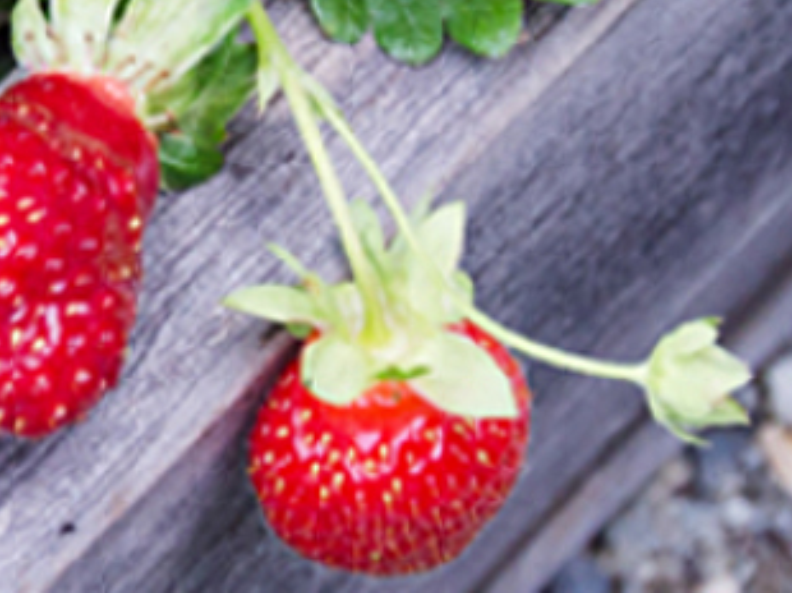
1. Please report the distance between the lens and the strawberry at 8,213.
a) 20.8cm
b) 5.4cm
c) 10.6cm
d) 41.1cm
a
2. Quick one: is the strawberry calyx at 392,320 under 4.9cm wide?
a) Yes
b) No
a
